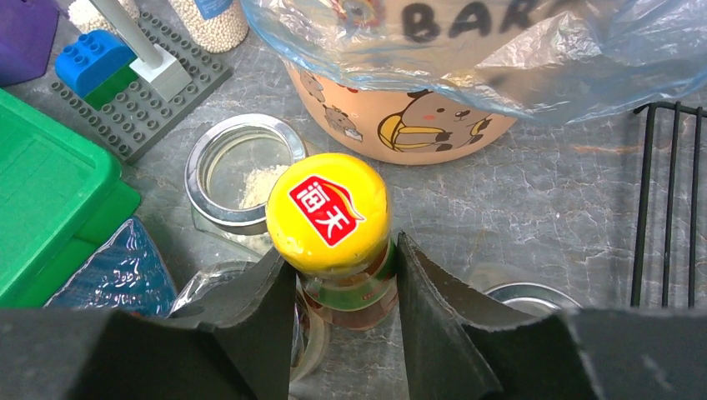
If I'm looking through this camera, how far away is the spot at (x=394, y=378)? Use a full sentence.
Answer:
The range from the camera to the spot at (x=394, y=378) is 24.7 cm.
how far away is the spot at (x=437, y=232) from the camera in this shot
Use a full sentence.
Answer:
The distance from the camera to the spot at (x=437, y=232) comes out to 28.2 cm.
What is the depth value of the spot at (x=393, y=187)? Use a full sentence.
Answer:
Seen from the camera, the spot at (x=393, y=187) lies at a depth of 29.8 cm.
